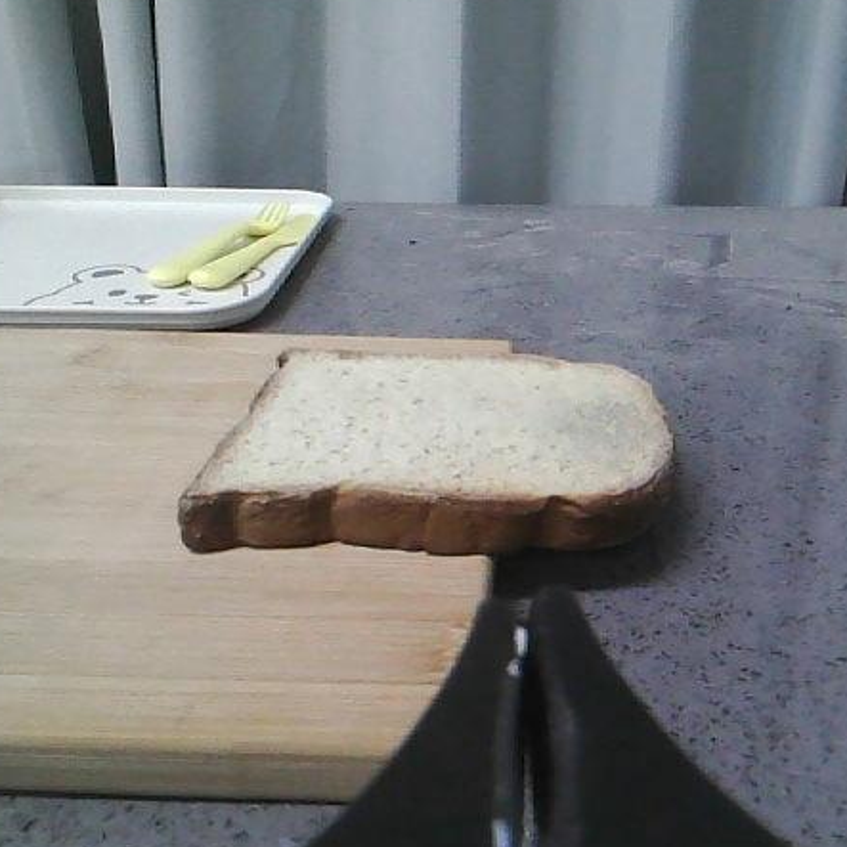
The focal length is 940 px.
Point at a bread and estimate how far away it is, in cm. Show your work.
Location: (438, 448)
Edges: (217, 450), (672, 457)
Size in the image = sqrt((672 - 217)**2 + (457 - 450)**2) = 455 px
True size ~ 13.6 cm
Depth = focal length * true size / size in the image = 940 * 13.6 / 455 = 28.1 cm
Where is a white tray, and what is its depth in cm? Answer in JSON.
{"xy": [27, 259], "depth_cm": 55.4}
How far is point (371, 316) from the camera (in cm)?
48.9
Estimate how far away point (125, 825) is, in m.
0.20
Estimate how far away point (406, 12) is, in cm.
68.7
